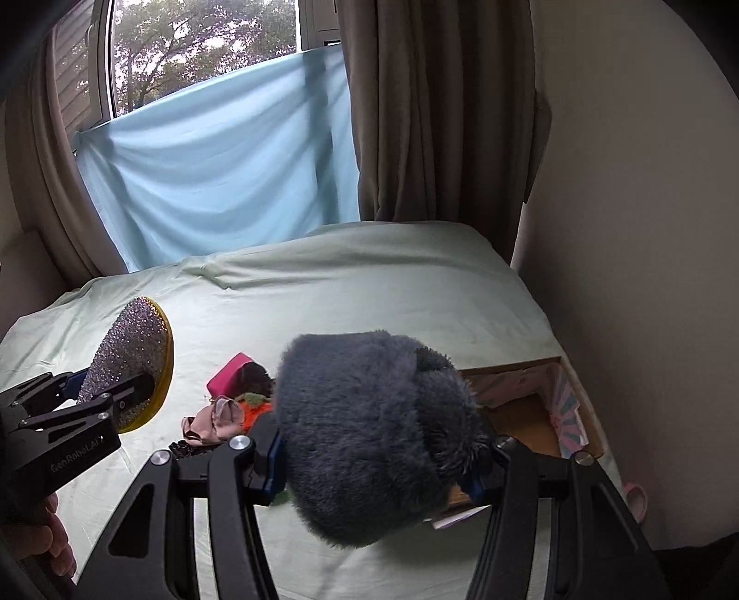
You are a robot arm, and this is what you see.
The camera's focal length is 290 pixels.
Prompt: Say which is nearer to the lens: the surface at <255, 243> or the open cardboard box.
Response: the open cardboard box

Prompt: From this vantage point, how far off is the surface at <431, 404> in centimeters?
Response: approximately 7.4cm

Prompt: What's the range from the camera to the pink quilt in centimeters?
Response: This image doesn't seem to have a pink quilt in it.

